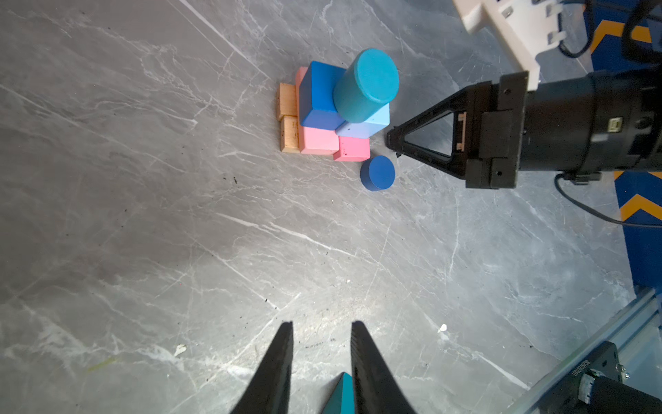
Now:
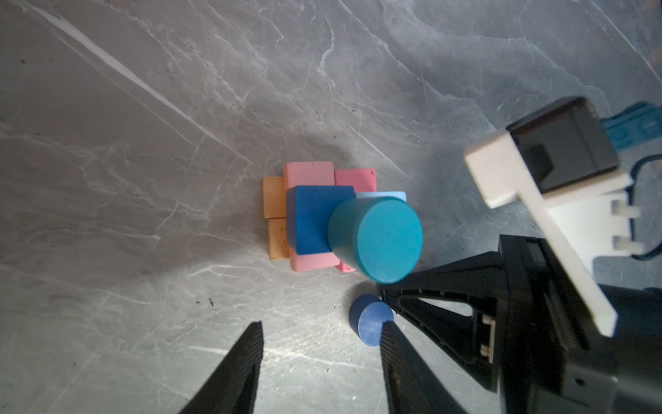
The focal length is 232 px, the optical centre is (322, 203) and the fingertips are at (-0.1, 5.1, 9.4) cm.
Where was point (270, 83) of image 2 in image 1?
[284, 21]
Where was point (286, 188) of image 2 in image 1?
[298, 85]
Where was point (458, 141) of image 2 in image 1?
[428, 89]
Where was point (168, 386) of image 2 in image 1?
[198, 243]
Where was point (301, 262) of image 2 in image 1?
[310, 138]
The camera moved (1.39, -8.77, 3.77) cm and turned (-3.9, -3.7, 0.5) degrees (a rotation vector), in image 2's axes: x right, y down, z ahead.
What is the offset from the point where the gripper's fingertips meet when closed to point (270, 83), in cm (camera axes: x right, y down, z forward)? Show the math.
In image 1: (284, 21)
Lens distortion: small, but non-square pixels can throw off triangulation
Estimated depth ≈ 16.1 cm
Right of the camera ≈ -3.6 cm
Down from the camera ≈ -7.7 cm
Offset = (right, down, depth) - fingertips = (-3.6, -7.7, 16.1) - (-0.1, 5.1, 9.4) = (-3.5, -12.8, 6.7) cm
Between the fingers? no
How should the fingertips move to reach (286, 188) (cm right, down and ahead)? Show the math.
In image 1: (298, 85)
Lens distortion: small, but non-square pixels can throw off triangulation
Estimated depth ≈ 14.2 cm
Right of the camera = (x - centre x) · depth / focal length = (286 - 322) · 14.2 / 232 = -2.2 cm
Down from the camera = (y - centre y) · depth / focal length = (188 - 203) · 14.2 / 232 = -0.9 cm
Offset = (right, down, depth) - fingertips = (-2.2, -0.9, 14.2) - (-0.1, 5.1, 9.4) = (-2.1, -6.0, 4.8) cm
Between the fingers? no
